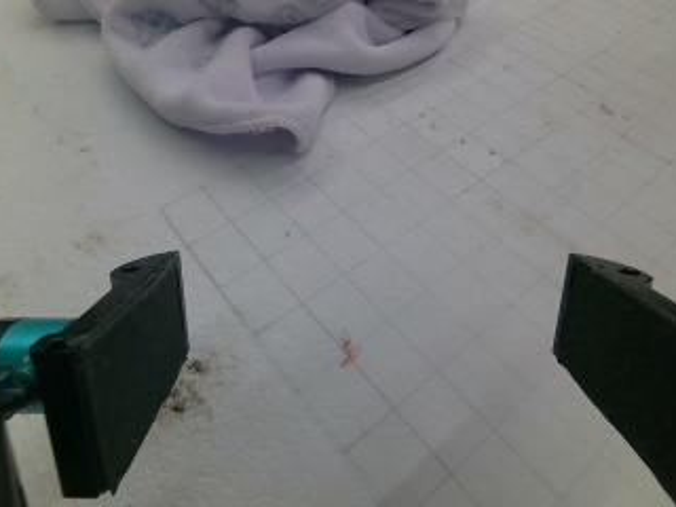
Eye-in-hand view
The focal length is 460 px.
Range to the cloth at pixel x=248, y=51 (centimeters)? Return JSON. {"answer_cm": 22.0}
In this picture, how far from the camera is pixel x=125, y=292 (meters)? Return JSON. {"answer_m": 0.080}
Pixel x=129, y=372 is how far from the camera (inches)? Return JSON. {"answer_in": 2.9}
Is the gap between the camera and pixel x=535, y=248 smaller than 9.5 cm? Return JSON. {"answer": false}
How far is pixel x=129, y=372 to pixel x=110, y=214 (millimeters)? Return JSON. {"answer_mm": 128}
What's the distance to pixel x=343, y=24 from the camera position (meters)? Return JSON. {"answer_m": 0.228}
